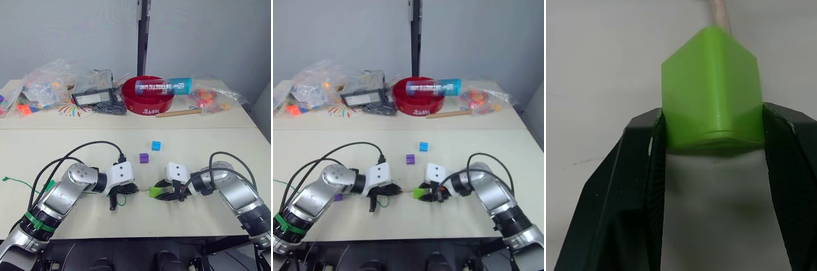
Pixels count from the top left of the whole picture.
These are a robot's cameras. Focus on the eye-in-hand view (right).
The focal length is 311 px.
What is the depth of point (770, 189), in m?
0.084
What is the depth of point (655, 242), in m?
0.068
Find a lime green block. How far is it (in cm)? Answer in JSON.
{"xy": [712, 90], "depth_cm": 8.2}
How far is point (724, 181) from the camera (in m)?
0.096
